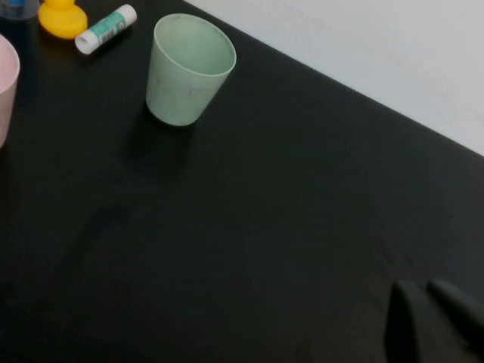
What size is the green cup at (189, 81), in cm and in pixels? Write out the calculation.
Real size: about 12.2 cm
Edge pixels: (183, 125), (199, 17)
Size in the image = sqrt((199 - 183)^2 + (125 - 17)^2) = 109 px
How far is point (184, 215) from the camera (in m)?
0.48
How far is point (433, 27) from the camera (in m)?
0.66
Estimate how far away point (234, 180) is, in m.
0.53
